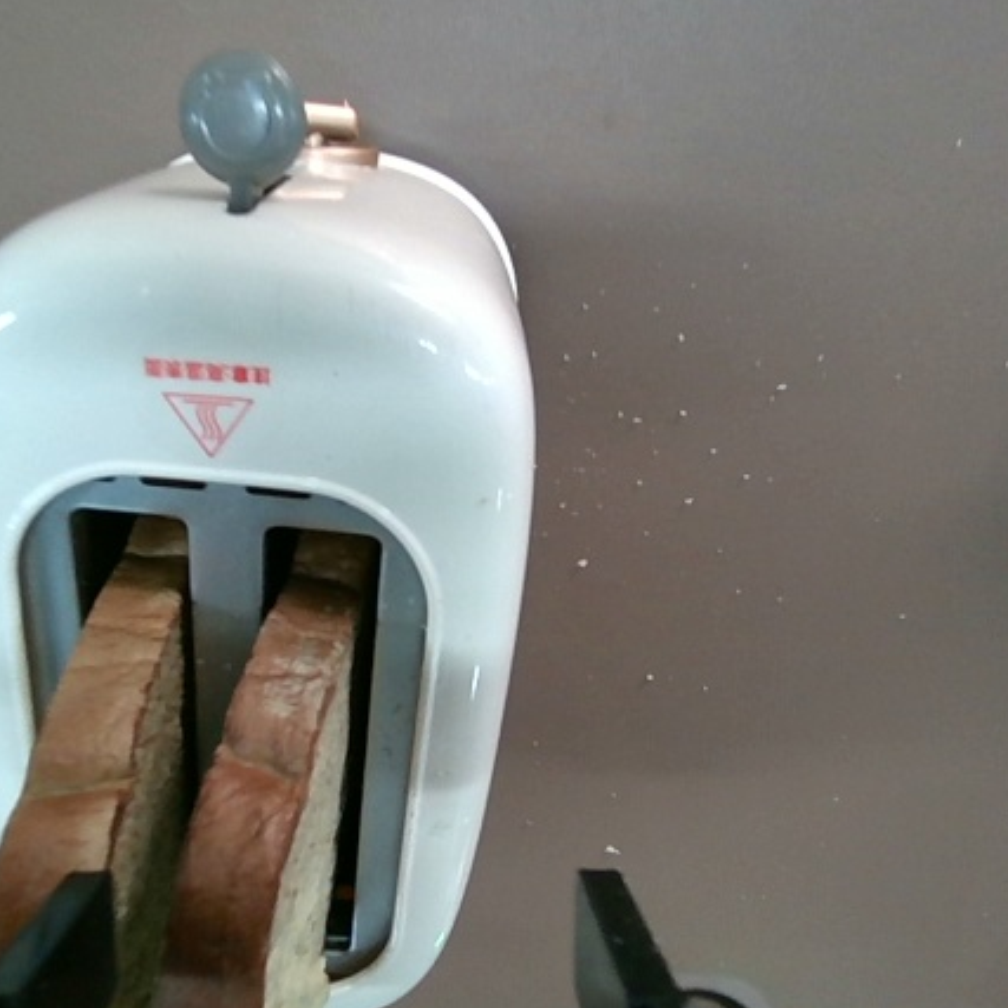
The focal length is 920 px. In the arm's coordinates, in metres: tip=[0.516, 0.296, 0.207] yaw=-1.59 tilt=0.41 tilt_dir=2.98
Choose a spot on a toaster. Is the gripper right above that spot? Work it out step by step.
Toaster: at (258, 343)
Spot straight below the gripper: (370, 716)
Gap right in the image ≈ -0.017 m
Gap up in the image ≈ 0.088 m
Image right, in the arm's axes = (cos(yaw), sin(yaw)) = (cos(-1.59), sin(-1.59)) = (-0.019, -1.000)
Image up, in the arm's axes = (-sin(yaw), cos(yaw)) = (1.000, -0.019)
Move = gap right × image right + gap up × image up = -0.017 × (-0.019, -1.000) + 0.088 × (1.000, -0.019) = (0.088, 0.015) m
Goal = tip + move = (0.516, 0.296) + (0.088, 0.015) = (0.604, 0.311) m
Distance to move = √(0.088² + 0.015²) = 0.089 m
Lined up (within 0.02 m)? 0.089 ≥ 0.02, so no
